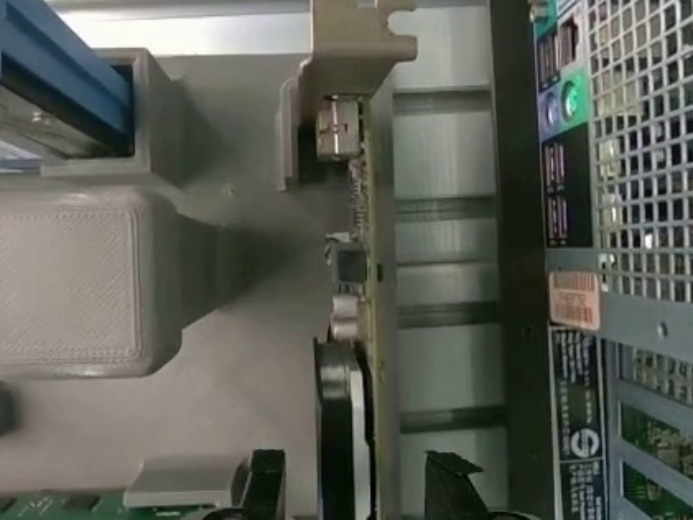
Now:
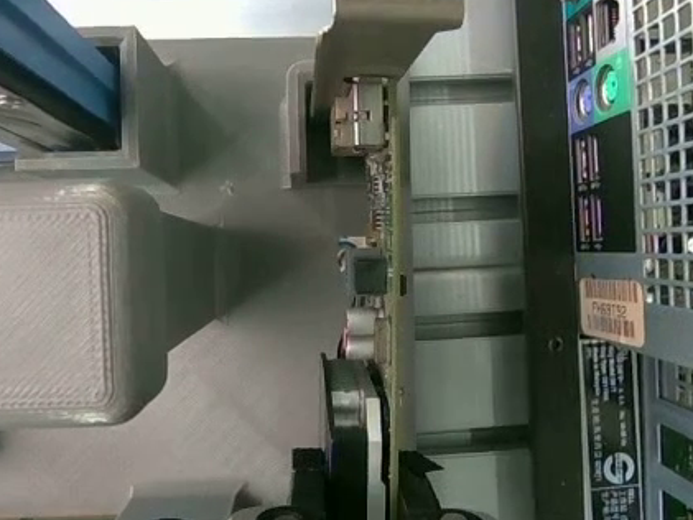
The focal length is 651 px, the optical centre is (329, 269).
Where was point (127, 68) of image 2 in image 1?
[139, 85]
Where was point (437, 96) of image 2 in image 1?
[421, 106]
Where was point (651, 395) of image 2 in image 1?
[613, 377]
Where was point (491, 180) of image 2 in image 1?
[470, 182]
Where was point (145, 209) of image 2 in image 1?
[165, 210]
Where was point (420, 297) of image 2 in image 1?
[404, 288]
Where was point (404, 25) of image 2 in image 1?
[368, 58]
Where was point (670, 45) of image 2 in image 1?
[617, 65]
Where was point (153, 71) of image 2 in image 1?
[162, 87]
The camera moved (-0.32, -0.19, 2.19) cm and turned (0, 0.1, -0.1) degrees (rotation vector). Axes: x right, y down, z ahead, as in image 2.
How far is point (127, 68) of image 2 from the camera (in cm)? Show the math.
In image 1: (139, 85)
Lens distortion: small
Corrected for the turn = (139, 85) rotated by (0, -0.1, 0.1) degrees = (138, 85)
Parallax in y = 85 - 68 = 17 px
Pixels from centre = 85 - 269 = -184 px
Depth = (focal length × move down - pixels from centre × move ahead) / parallax = (651 × (-0.19) - (-184) × 2.19) / 17 = (-123.69 - (-402.96)) / 17 = 279.27 / 17 = 16.4 cm
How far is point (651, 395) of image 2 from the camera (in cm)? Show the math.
In image 1: (613, 377)
Lens distortion: small
Corrected for the turn = (613, 377) rotated by (0, -0.1, 0.1) degrees = (611, 377)
Parallax in x = 611 - 651 = -40 px
Pixels from centre = 611 - 329 = 282 px
Depth = (focal length × move right - pixels from centre × move ahead) / parallax = (651 × (-0.32) - 282 × 2.19) / (-40) = (-208.32 - 617.58) / (-40) = -825.9 / (-40) = 20.6 cm
